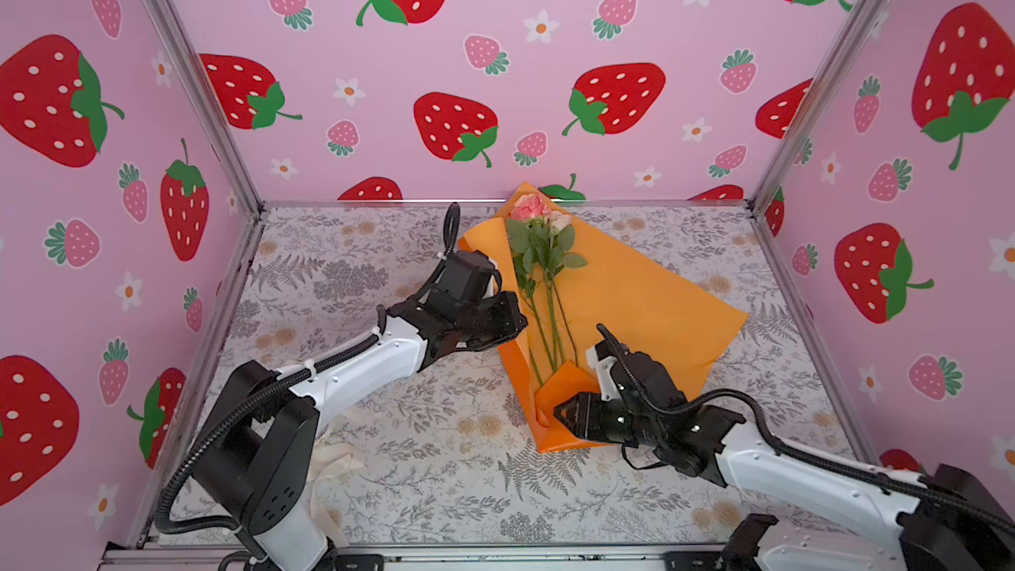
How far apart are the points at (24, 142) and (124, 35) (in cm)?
26.8
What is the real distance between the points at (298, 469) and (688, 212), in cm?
104.2
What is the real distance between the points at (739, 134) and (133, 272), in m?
1.178
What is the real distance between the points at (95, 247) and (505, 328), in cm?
60.4
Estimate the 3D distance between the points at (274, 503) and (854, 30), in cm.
114.2
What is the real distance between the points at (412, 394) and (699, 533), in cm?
50.3
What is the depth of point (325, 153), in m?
1.165
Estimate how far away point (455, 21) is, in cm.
95.5
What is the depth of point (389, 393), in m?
0.944
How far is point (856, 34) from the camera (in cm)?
93.5
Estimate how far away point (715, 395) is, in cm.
66.1
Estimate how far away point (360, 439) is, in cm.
89.1
